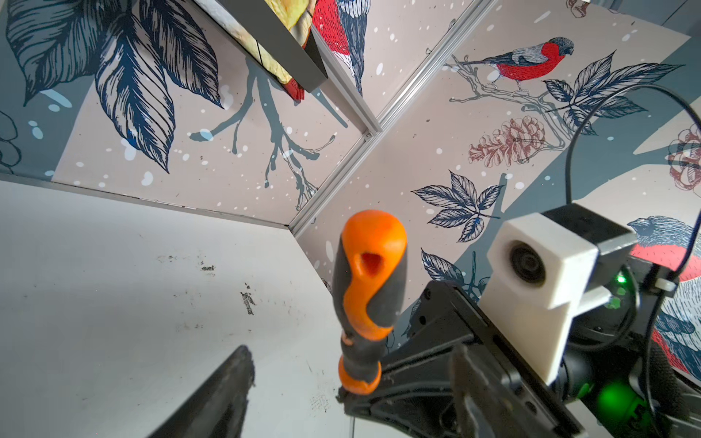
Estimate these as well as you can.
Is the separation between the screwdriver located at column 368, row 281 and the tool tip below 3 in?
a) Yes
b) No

a

